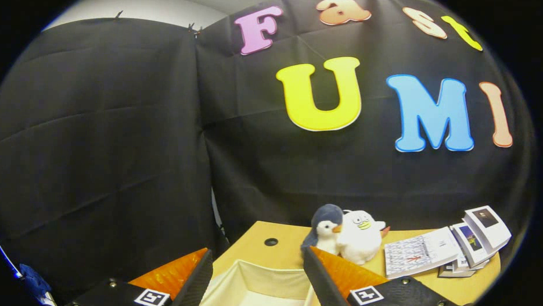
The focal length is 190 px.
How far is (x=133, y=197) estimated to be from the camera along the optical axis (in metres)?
0.59

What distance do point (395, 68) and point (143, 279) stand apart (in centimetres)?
81.7

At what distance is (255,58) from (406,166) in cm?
79.9

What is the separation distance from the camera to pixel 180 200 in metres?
0.80

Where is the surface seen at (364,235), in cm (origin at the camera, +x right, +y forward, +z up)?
(27.1, 44.8, -25.6)

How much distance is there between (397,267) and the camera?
1.141ft

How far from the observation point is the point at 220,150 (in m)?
0.95

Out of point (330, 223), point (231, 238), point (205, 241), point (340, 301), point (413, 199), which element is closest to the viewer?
point (340, 301)

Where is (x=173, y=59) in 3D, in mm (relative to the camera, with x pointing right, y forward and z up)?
(-480, 774, 576)

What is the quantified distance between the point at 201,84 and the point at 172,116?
11.46 inches

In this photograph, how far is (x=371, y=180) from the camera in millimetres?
621

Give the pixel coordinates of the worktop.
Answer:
(372, 267)

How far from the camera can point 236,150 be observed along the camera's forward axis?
909mm

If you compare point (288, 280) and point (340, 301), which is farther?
point (288, 280)

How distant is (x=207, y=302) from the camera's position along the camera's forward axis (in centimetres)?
23.9

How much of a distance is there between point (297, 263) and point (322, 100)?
660 millimetres

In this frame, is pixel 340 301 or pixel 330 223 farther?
pixel 330 223

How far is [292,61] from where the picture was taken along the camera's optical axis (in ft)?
2.32
